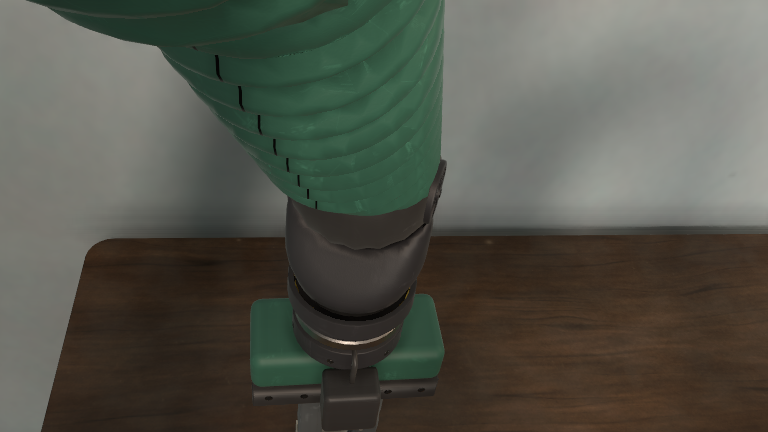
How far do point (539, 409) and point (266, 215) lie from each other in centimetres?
33.6

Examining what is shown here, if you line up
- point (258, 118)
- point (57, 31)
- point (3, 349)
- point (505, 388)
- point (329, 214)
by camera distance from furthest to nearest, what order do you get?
point (3, 349)
point (505, 388)
point (57, 31)
point (329, 214)
point (258, 118)

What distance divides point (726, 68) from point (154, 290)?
0.588 metres

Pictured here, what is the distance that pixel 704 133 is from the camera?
0.721 metres

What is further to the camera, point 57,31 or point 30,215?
point 30,215

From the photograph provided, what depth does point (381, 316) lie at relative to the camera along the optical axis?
0.360 m

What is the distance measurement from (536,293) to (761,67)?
0.308 meters

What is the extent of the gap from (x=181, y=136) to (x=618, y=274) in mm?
472

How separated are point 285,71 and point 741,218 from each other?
0.824 m

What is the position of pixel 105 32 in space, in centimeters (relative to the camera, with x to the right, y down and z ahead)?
(-3.9, -2.6, 9.8)

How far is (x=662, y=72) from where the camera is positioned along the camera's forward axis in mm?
659

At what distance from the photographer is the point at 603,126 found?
2.291 ft

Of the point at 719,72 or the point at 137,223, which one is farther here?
the point at 137,223

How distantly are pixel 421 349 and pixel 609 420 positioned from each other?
11.82 inches

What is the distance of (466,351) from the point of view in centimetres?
65.0

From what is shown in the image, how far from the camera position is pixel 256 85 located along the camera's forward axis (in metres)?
0.137

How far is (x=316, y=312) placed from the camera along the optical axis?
1.154ft

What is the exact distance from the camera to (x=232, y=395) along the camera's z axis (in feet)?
1.940

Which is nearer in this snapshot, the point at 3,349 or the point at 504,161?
the point at 504,161

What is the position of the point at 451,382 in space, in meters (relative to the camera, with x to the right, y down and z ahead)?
(0.061, 0.150, 0.624)

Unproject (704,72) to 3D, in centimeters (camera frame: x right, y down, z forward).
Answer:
(30.8, -13.8, 66.5)

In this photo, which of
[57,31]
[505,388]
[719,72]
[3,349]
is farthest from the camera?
[3,349]

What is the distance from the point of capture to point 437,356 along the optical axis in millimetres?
398
